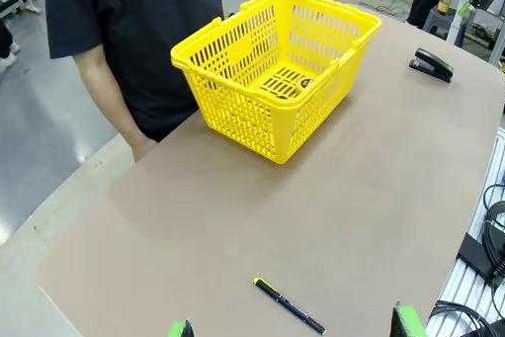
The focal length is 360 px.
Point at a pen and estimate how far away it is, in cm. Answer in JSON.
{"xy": [290, 304], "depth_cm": 52.1}
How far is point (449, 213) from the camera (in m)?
0.61
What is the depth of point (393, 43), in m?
0.91
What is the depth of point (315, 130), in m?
0.71
